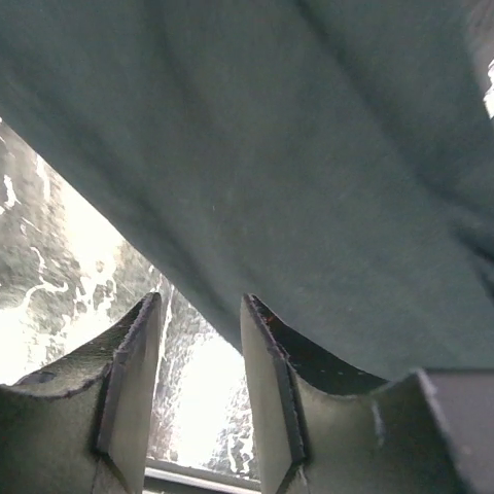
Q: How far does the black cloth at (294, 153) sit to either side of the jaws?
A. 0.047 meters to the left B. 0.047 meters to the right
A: B
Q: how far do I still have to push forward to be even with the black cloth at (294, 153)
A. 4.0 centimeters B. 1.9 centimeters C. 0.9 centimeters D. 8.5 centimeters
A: D
